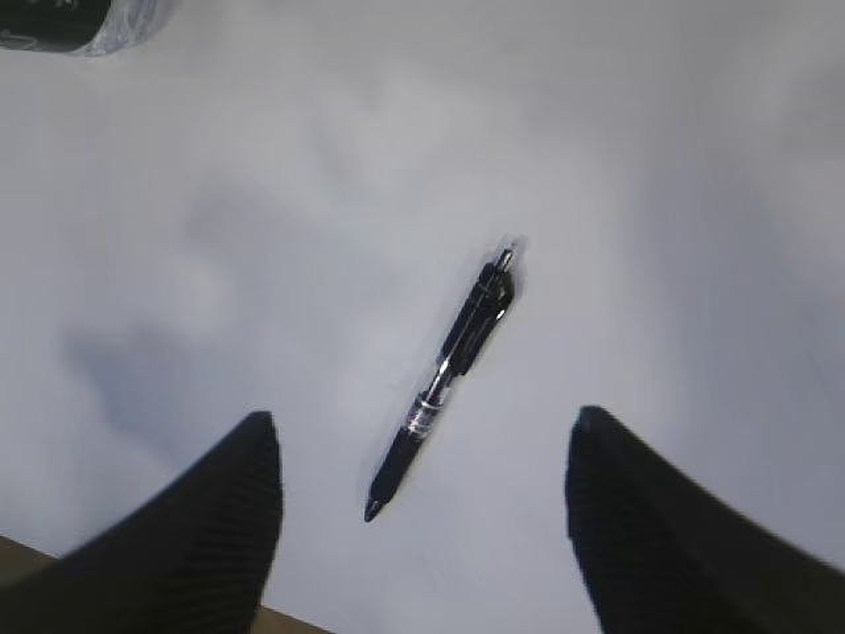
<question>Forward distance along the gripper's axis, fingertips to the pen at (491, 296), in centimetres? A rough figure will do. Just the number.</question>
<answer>13</answer>
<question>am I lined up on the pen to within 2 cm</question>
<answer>No</answer>
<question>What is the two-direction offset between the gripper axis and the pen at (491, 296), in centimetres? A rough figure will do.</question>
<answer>right: 3 and down: 3</answer>
